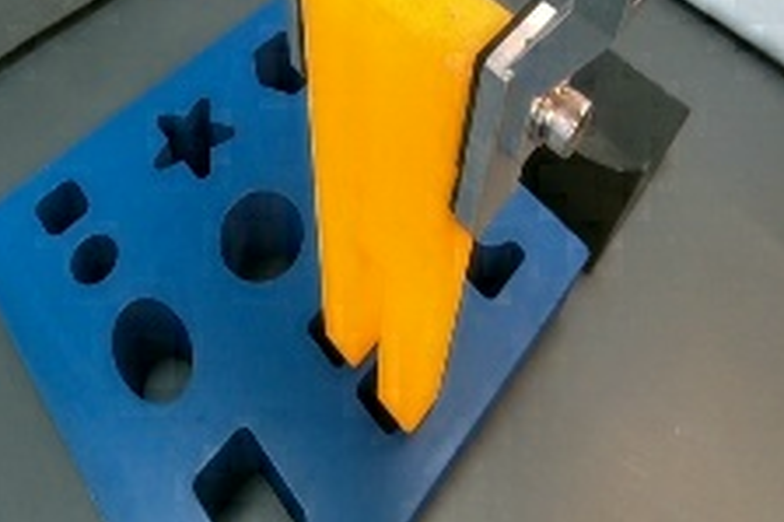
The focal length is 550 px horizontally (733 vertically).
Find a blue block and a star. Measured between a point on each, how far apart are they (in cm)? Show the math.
Blue block: at (180, 236), depth ≈ 27.2 cm
Star: at (190, 138), depth ≈ 31.7 cm
Offset across the image ≈ 4.3 cm
Depth offset = 31.7 - 27.2 = 4.5 cm
Straight-line distance = √(offset across the image² + depth offset²) = √(4.3² + 4.5²) = 6.2 cm
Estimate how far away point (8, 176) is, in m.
0.346
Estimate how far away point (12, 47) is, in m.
0.387
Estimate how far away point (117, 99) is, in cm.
37.9
